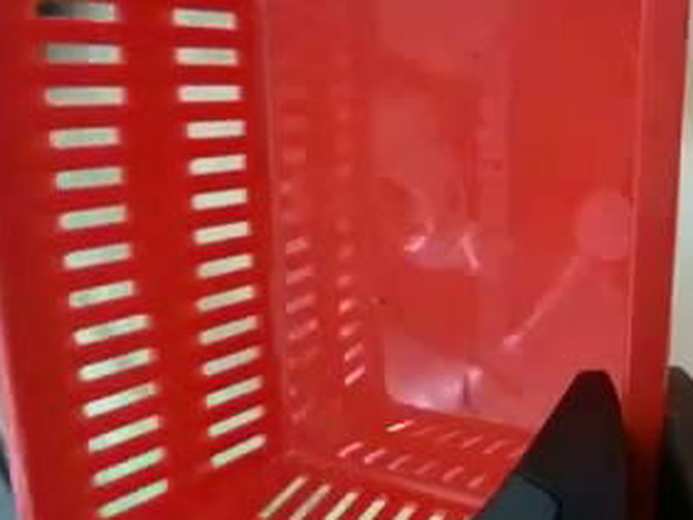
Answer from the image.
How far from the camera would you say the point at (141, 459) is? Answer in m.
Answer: 0.180 m
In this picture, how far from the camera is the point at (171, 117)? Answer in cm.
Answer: 18.3 cm
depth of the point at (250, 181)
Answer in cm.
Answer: 19.9 cm
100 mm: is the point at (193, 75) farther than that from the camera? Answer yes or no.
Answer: yes
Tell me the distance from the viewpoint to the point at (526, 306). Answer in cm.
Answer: 17.8 cm
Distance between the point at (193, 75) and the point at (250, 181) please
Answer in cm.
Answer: 2.7 cm
